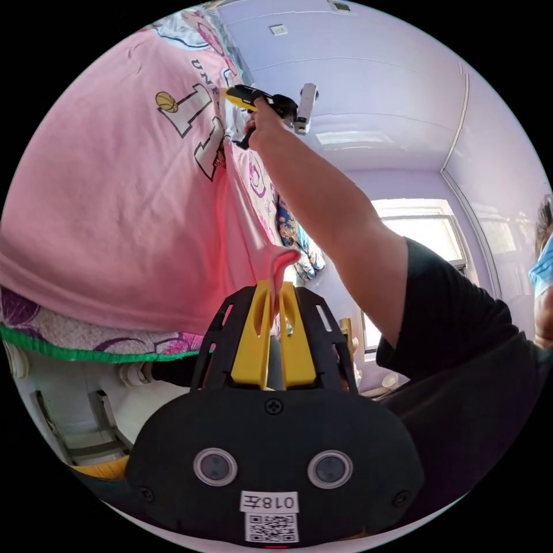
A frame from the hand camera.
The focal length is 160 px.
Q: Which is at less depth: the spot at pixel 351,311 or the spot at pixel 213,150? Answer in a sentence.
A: It's the spot at pixel 213,150.
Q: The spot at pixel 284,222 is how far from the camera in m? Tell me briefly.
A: Estimated at 0.863 m.
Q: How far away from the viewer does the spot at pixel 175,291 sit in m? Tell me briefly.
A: 0.179 m, roughly.
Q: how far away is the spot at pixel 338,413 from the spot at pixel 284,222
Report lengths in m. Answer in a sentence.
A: I'd say 0.902 m.
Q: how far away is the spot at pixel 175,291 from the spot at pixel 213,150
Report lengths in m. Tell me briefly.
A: About 0.323 m, straight-line.
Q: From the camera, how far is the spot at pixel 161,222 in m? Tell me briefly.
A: 0.152 m, roughly.
